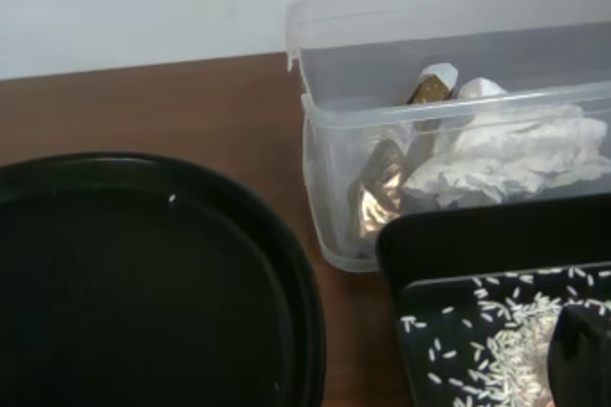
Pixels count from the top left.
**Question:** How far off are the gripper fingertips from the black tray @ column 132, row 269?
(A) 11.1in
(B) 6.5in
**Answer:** A

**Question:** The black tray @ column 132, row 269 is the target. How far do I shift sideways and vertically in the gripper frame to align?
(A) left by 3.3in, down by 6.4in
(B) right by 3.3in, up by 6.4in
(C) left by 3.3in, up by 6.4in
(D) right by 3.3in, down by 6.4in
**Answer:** A

